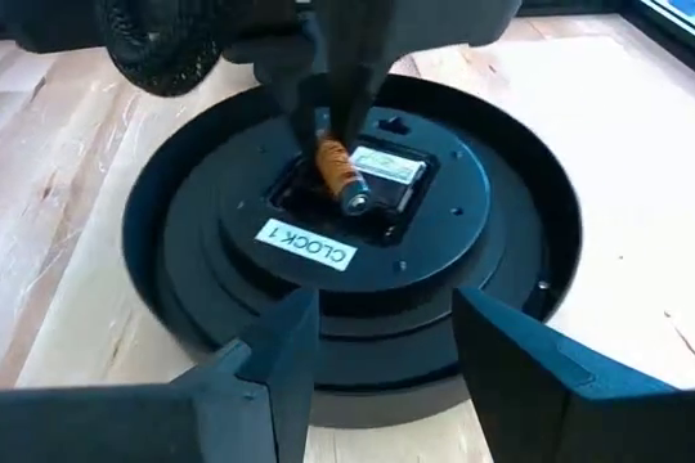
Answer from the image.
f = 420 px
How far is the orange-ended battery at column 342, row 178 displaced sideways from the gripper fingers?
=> left by 15mm
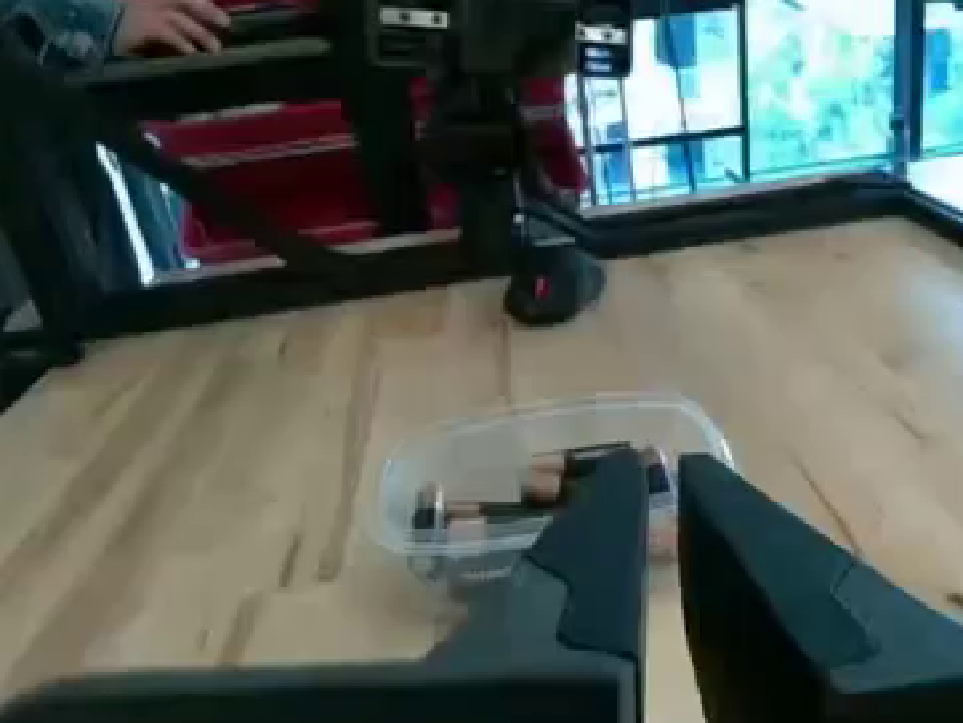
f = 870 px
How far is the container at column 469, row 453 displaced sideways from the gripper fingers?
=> left by 76mm
